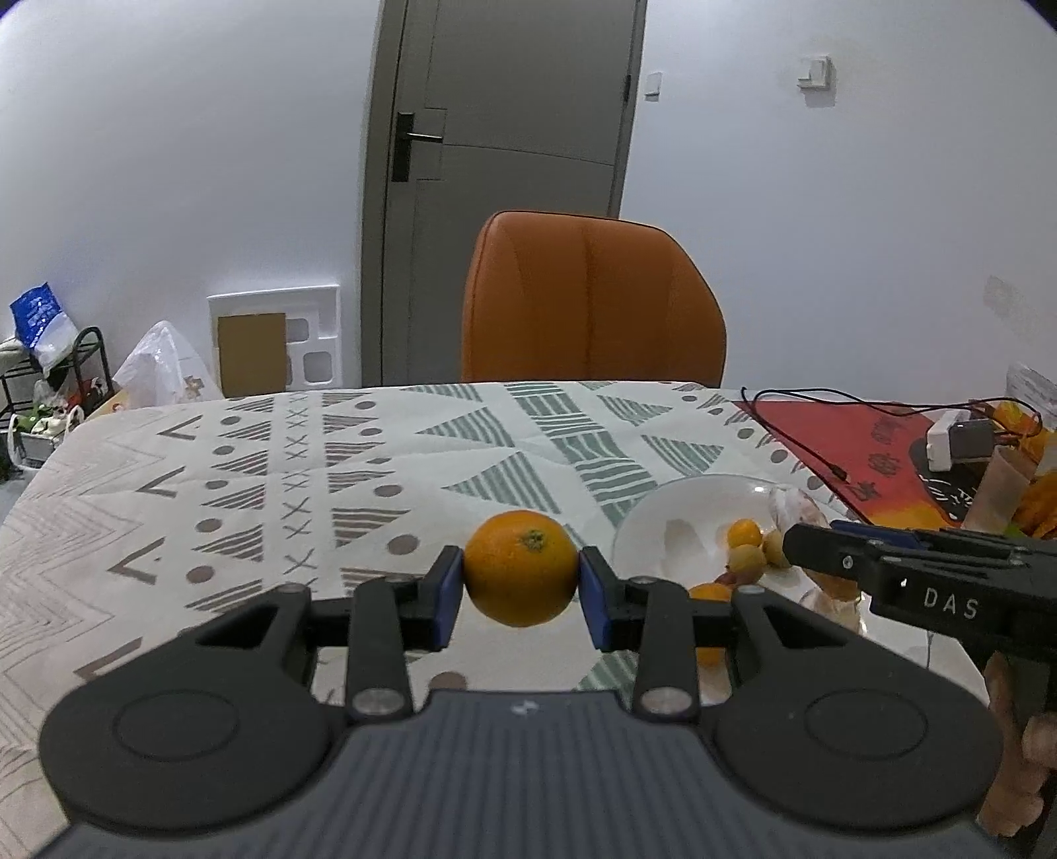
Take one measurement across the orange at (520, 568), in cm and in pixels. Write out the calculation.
True size: about 3.5 cm
Opposite edges: (520, 510), (520, 626)
Apparent size = 626 - 510 = 116 px
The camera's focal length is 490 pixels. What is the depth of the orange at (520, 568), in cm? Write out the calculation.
Distance = focal length * true size / apparent size = 490 * 3.5 / 116 = 14.8 cm
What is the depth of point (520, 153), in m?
1.441
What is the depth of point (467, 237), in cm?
154.6
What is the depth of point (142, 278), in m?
1.224
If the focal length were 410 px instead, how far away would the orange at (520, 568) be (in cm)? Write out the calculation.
Distance = focal length * true size / apparent size = 410 * 3.5 / 116 = 12.4 cm
